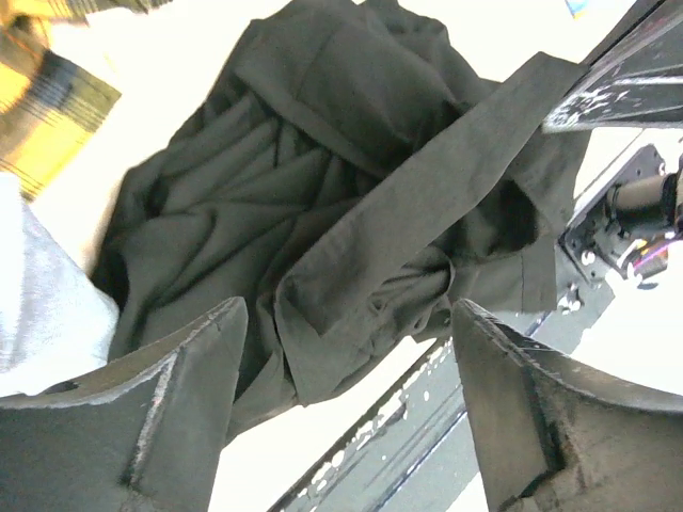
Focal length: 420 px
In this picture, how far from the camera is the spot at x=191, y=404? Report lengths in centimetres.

That's 9.8 cm.

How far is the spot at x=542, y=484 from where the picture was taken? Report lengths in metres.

Looks like 0.078 m.

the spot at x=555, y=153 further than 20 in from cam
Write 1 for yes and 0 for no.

0

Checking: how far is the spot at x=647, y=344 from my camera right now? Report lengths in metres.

Looks like 0.480 m.

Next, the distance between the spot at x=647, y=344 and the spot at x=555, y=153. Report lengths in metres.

Roughly 0.368 m in a straight line.

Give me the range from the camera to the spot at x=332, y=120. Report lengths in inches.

The depth is 11.0 in.

